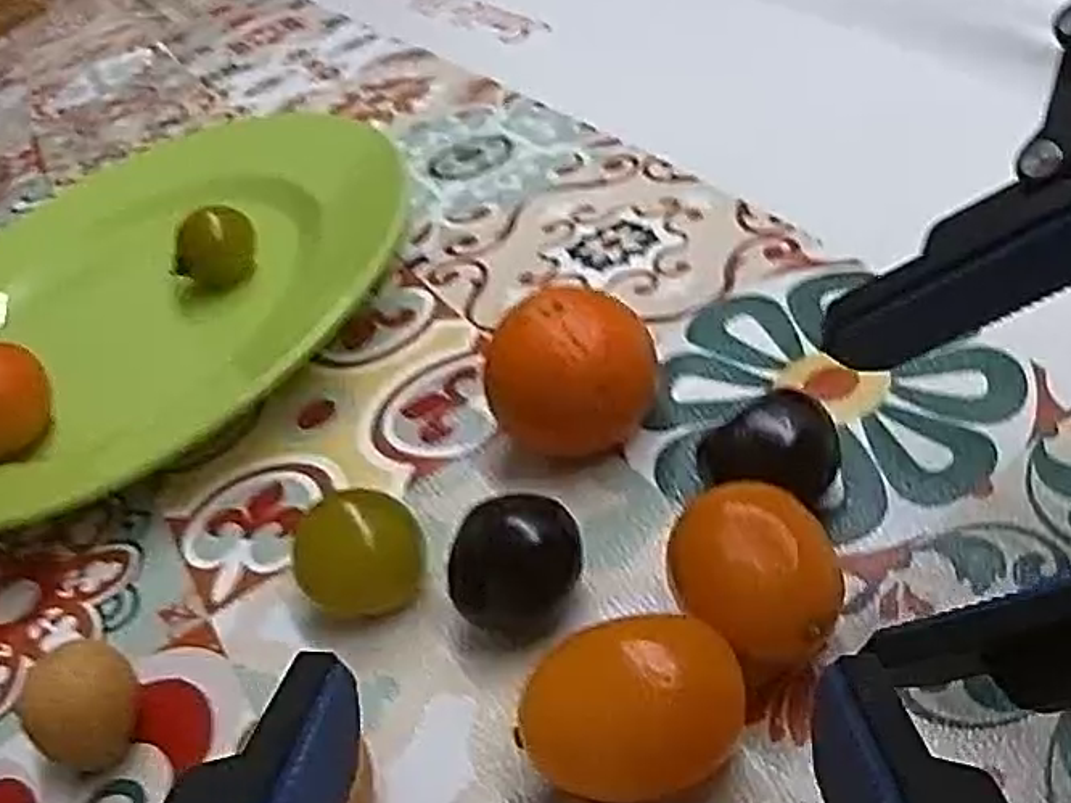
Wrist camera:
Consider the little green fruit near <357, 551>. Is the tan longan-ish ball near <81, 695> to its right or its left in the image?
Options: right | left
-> left
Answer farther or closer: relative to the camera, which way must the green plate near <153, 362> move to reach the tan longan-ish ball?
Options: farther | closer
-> closer
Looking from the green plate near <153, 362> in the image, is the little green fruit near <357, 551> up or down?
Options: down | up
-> down
